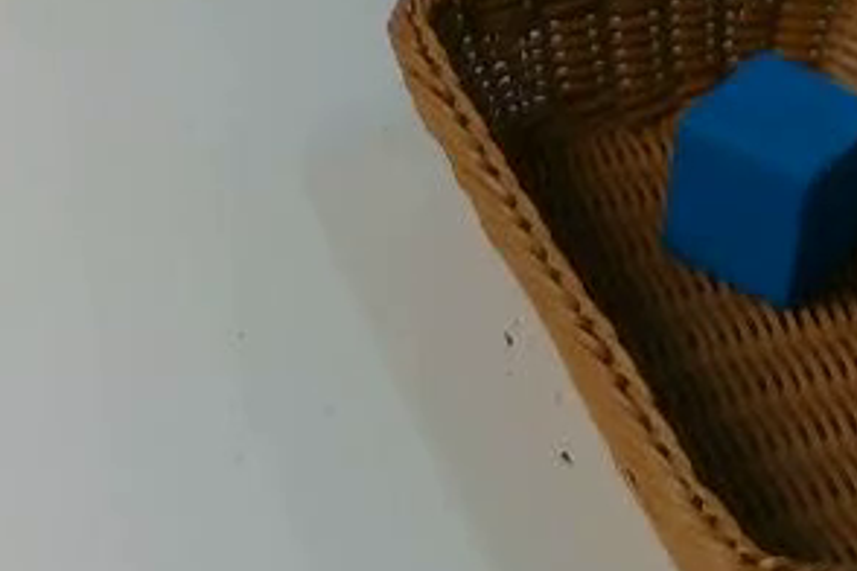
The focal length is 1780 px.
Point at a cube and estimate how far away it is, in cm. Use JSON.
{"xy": [776, 173], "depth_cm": 54.2}
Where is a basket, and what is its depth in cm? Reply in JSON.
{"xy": [607, 371], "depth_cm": 48.0}
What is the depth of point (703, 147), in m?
0.556
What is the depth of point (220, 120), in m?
0.656
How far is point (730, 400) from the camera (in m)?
0.551
